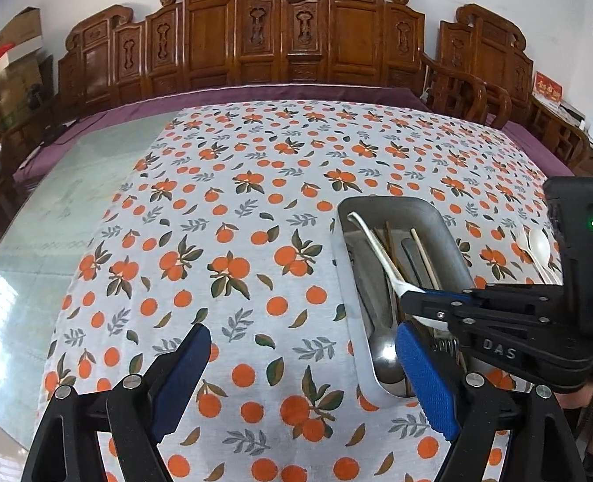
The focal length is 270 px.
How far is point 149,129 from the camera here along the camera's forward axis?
22.13 inches

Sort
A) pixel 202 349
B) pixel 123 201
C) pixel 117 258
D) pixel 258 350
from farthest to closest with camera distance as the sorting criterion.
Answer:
pixel 123 201 > pixel 117 258 > pixel 258 350 > pixel 202 349

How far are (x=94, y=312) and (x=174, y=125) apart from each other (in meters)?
0.482

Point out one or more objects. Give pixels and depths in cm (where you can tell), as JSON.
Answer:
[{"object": "white plastic spoon", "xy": [539, 248]}, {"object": "tablecloth", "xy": [234, 226], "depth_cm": 33.5}]

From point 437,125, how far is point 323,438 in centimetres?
71.2

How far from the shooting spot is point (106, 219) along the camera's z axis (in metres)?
0.348

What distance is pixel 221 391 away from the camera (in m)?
0.203

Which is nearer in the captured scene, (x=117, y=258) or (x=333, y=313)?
(x=333, y=313)

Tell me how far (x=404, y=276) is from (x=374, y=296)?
1.77 inches

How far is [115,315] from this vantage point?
0.246 m

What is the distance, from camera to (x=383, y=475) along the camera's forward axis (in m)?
0.150

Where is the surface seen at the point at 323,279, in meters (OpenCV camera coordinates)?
(0.028, 0.041, 0.283)

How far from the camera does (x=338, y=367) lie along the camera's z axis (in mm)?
219

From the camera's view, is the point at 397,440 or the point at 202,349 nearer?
the point at 202,349

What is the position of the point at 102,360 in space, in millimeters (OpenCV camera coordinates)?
(-206, 122, 209)

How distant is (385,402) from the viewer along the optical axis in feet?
0.566

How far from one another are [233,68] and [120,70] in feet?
2.217

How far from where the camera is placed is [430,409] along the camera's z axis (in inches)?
2.84
